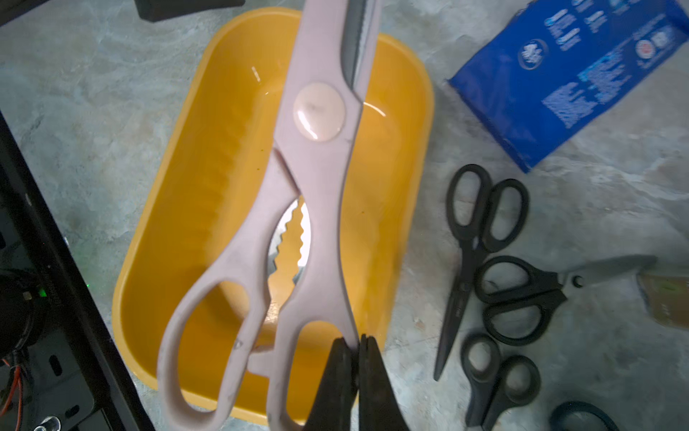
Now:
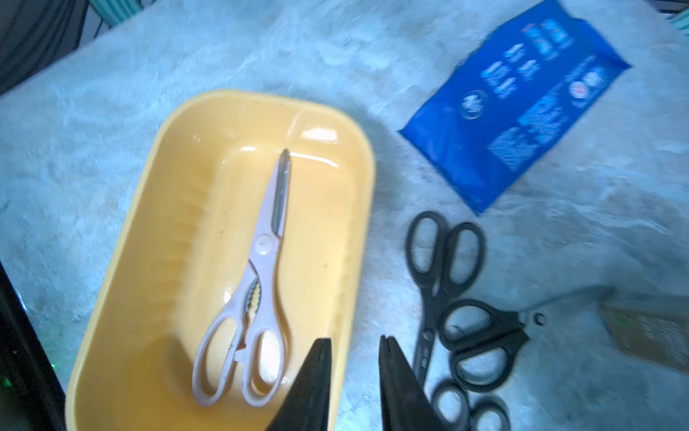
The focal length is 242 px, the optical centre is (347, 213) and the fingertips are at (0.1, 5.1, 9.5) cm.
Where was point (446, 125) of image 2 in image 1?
[500, 75]
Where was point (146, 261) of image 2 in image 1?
[187, 187]
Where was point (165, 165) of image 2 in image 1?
[210, 84]
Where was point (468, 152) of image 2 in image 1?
[521, 105]
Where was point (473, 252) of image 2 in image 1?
[515, 210]
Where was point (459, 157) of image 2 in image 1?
[511, 110]
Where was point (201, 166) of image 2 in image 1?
[242, 97]
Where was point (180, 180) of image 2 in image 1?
[223, 108]
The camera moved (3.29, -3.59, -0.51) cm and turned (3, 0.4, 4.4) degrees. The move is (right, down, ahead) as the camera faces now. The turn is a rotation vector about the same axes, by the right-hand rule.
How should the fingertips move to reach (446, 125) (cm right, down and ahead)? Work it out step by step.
Same point in image 1: (500, 75)
Lens distortion: small
Corrected for the turn = (500, 75) rotated by (-3, -0.4, -4.4) degrees = (483, 81)
Parallax in y = 81 - 125 = -44 px
Pixels from centre = 81 - 213 = -132 px
Depth = (focal length · move down - pixels from centre · move ahead) / parallax = (242 · (-3.59) - (-132) · (-0.51)) / (-44) = (-868.78 - 67.32) / (-44) = -936.1 / (-44) = 21.3 cm
Right of the camera ≈ 8.7 cm
Down from the camera ≈ -7.2 cm
From the fingertips = (right, down, depth) - fingertips = (8.7, -7.2, 21.3) - (0.1, 5.1, 9.5) = (8.6, -12.3, 11.8) cm
Between the fingers? no
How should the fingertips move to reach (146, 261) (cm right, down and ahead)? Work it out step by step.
Same point in image 1: (187, 187)
Lens distortion: small, but non-square pixels can throw off triangulation
Estimated depth ≈ 17.6 cm
Right of the camera ≈ -14.6 cm
Down from the camera ≈ 3.3 cm
From the fingertips = (right, down, depth) - fingertips = (-14.6, 3.3, 17.6) - (0.1, 5.1, 9.5) = (-14.7, -1.8, 8.1) cm
Between the fingers? no
